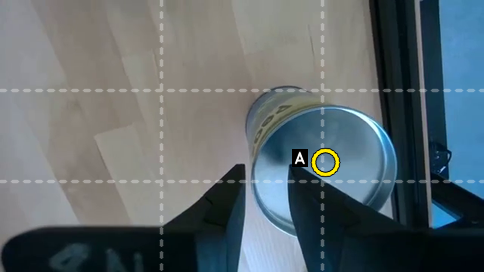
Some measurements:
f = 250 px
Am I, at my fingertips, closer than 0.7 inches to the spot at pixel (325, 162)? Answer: No
